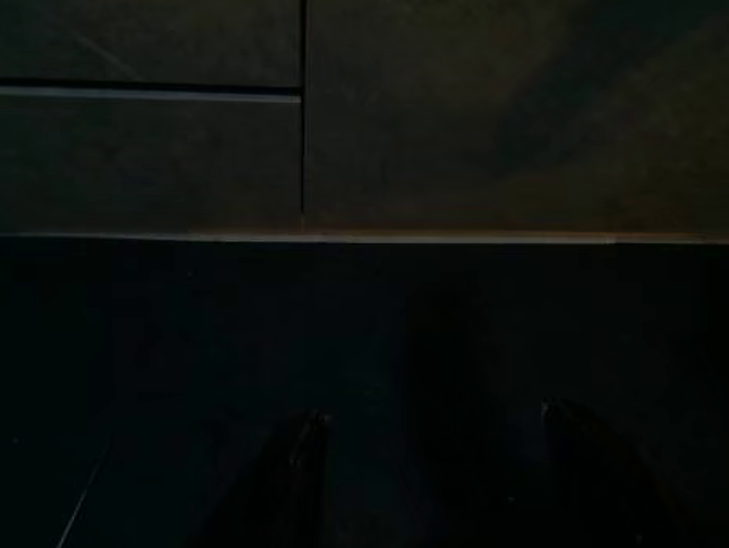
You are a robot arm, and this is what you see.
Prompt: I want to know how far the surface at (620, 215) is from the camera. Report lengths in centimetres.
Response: 61.3 cm

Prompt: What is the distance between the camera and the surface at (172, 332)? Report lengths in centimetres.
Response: 70.5 cm

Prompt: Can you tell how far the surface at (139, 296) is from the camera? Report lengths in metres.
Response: 0.712 m

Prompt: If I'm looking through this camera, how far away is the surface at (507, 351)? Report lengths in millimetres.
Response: 717 mm

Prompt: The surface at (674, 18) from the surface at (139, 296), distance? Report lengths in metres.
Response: 0.584 m

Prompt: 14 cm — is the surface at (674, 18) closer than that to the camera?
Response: no

